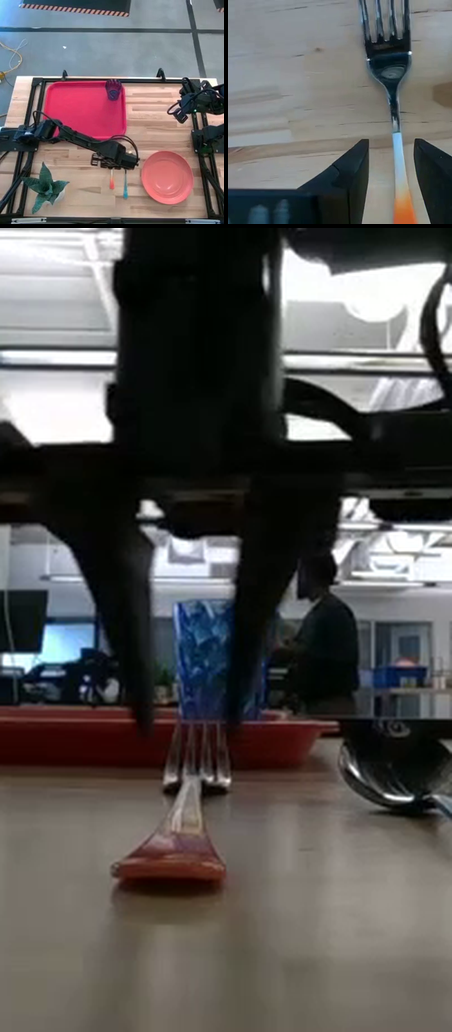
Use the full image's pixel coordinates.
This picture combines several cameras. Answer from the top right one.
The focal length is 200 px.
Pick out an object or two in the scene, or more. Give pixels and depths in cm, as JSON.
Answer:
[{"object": "fork", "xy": [392, 118], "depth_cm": 12.6}]

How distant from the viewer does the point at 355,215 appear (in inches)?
2.78

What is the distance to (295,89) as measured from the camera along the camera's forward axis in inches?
5.14

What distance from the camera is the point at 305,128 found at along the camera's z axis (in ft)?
0.46

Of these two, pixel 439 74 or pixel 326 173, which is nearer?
pixel 326 173

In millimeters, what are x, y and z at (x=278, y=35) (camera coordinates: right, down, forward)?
(-33, -43, 120)

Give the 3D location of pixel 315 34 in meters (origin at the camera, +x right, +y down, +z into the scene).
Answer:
(-0.013, -0.043, 0.116)

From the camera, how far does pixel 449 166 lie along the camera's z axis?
6.8 cm

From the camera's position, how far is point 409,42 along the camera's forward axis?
4.24 inches

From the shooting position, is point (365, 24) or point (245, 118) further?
point (245, 118)

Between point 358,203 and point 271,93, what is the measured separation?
0.09 m

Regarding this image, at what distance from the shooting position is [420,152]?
0.291 ft

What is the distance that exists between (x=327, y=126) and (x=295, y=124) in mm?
21

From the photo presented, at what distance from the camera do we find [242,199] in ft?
0.13

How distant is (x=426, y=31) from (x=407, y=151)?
3.05 inches

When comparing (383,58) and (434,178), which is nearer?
(434,178)

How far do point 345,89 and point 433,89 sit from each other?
0.05 metres

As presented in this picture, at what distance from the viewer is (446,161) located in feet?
0.23
